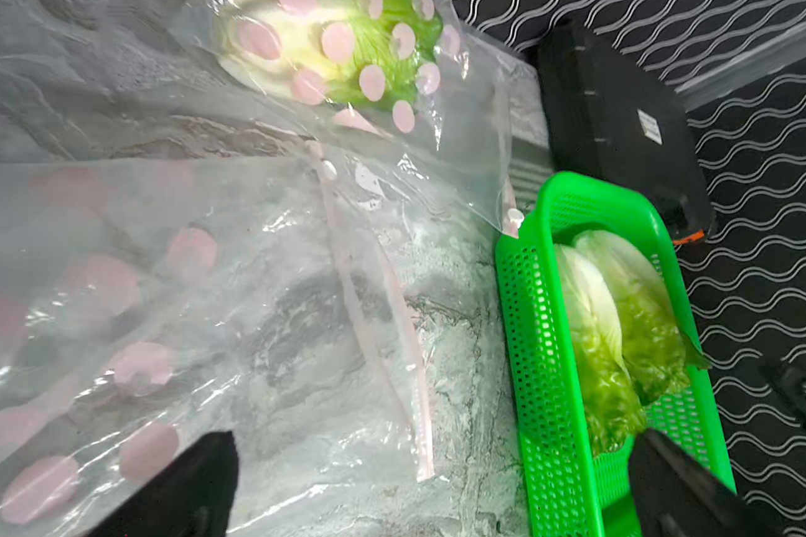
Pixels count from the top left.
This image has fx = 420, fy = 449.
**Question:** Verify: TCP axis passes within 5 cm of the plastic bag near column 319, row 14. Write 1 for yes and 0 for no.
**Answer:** 0

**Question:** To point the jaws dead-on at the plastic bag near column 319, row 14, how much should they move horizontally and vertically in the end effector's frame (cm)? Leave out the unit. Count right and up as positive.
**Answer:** [-8.1, +7.7]

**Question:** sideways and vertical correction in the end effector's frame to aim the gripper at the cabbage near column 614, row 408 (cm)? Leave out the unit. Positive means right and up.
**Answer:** [+15.0, -20.5]

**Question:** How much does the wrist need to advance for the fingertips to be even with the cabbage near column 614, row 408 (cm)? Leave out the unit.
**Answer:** 18.7

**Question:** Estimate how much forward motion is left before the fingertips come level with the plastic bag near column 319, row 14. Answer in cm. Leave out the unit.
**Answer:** 25.3

